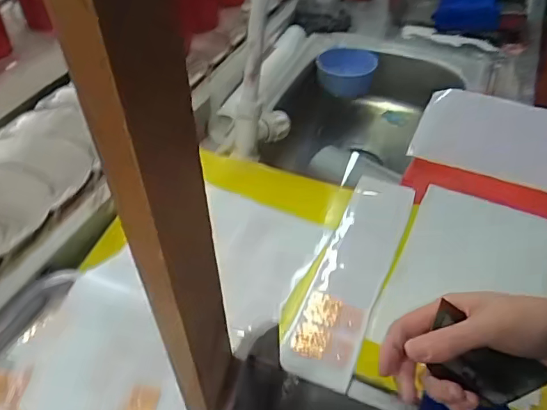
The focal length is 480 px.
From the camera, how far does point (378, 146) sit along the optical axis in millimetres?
922

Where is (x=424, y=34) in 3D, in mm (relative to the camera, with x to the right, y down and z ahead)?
(315, -357, 1012)

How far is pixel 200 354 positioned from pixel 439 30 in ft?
3.14

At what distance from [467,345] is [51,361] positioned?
367 millimetres

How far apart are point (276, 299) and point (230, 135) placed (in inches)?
13.11

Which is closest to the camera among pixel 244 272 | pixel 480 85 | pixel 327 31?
pixel 244 272

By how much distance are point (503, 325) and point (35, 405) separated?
40.1 centimetres

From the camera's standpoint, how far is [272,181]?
654 millimetres

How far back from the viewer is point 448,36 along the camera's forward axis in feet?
3.33

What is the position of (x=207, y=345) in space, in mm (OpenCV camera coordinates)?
(-39, 81, 281)

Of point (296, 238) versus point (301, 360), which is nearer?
point (301, 360)

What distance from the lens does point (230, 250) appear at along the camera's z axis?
0.57 meters

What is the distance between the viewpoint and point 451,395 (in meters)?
0.35

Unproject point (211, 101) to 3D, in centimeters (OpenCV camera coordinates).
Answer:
(-9.9, -16.7, 77.5)

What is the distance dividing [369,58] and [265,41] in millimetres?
211

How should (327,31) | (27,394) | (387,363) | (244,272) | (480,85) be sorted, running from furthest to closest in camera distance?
(327,31) → (480,85) → (244,272) → (27,394) → (387,363)

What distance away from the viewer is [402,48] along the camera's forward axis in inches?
38.34

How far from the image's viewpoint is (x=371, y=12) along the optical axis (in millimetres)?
1080

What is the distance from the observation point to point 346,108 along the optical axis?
3.097ft

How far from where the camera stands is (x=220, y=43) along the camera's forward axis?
89.0 cm

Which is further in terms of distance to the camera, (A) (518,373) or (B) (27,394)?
(B) (27,394)

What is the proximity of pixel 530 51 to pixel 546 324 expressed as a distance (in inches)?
32.69

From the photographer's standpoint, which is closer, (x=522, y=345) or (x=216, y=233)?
(x=522, y=345)
